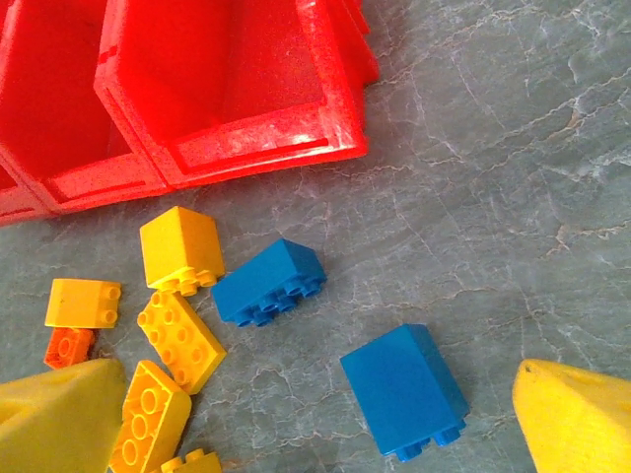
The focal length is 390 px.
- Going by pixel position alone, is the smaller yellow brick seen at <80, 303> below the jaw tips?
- nope
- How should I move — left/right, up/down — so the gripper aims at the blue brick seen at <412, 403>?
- right: 3.4 centimeters, down: 4.5 centimeters
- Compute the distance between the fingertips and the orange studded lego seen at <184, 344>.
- 15.5 centimeters
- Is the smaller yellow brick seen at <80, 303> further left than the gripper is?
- yep
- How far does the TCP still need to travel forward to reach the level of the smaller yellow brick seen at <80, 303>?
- 14.1 centimeters
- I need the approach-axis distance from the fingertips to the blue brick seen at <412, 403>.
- 3.0 centimeters
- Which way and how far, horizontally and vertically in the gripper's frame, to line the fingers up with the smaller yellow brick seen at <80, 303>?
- left: 16.0 centimeters, down: 8.1 centimeters
